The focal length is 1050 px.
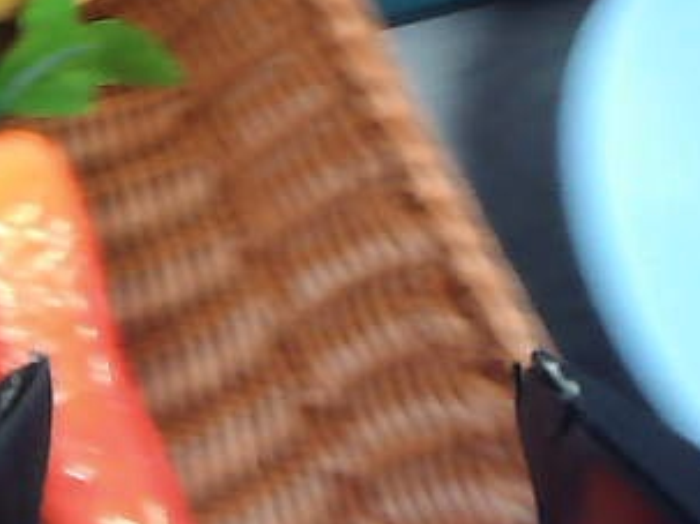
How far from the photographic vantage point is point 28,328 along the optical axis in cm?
21.6

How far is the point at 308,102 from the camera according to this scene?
0.26 meters

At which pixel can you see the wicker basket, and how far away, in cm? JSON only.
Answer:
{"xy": [319, 201], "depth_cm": 26.2}

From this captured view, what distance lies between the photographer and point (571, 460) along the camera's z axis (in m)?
0.10

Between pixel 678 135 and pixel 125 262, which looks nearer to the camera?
pixel 125 262

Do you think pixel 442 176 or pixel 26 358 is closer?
pixel 26 358

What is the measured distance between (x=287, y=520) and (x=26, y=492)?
30 millimetres

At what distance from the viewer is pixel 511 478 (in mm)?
246

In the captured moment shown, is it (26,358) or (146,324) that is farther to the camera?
(146,324)

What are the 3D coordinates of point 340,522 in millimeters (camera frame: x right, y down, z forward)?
(-1, 22, 91)

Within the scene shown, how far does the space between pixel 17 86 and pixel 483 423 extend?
133 mm

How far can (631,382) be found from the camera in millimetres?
327

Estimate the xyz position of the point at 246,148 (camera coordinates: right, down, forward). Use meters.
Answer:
(-0.027, -0.030, 0.273)

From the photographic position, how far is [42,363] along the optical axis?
112 millimetres

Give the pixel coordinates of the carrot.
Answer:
(54, 340)

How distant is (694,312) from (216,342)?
0.17m

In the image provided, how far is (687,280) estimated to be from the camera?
1.151 feet

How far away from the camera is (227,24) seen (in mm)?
273

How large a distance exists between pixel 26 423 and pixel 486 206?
0.807ft
